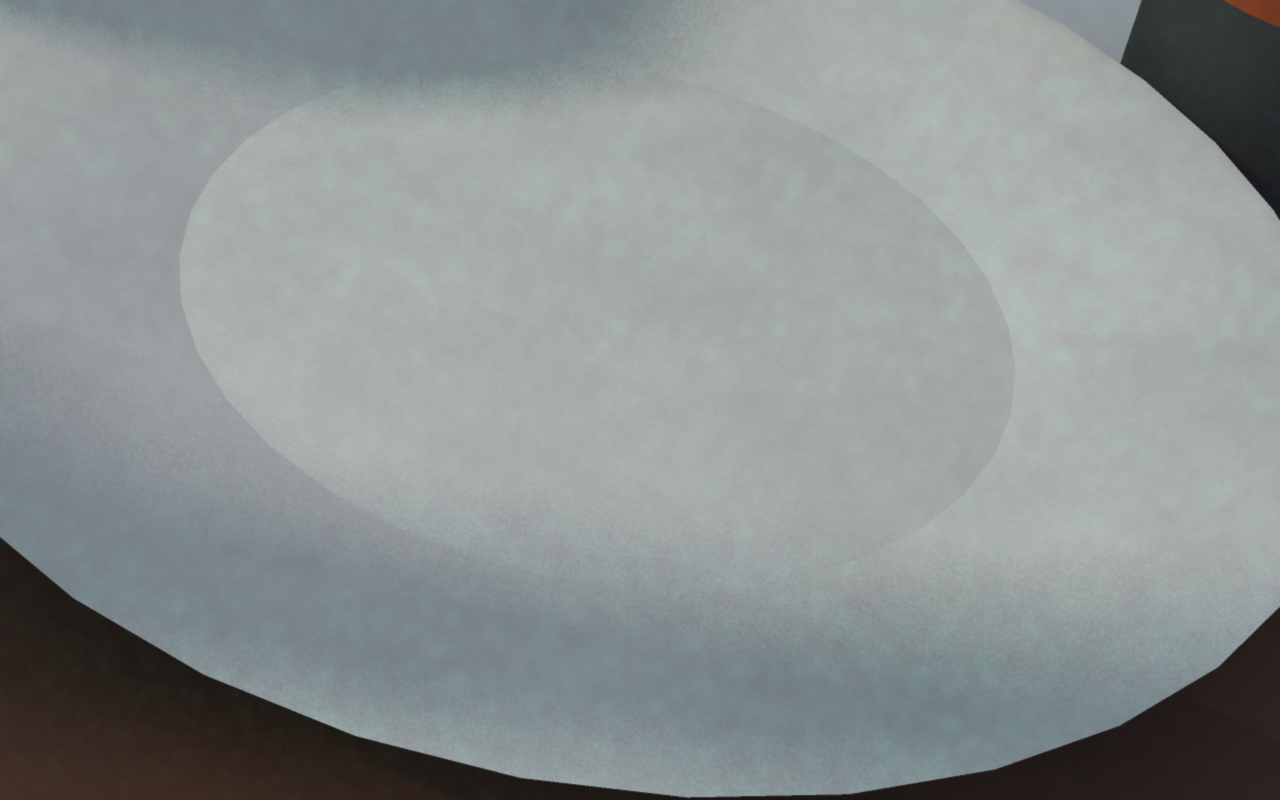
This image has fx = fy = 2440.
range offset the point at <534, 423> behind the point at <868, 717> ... 5.4 cm.
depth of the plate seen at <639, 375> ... 40.5 cm.
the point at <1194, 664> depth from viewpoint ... 35.1 cm.
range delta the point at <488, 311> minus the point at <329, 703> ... 9.3 cm.
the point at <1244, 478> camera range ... 39.2 cm.
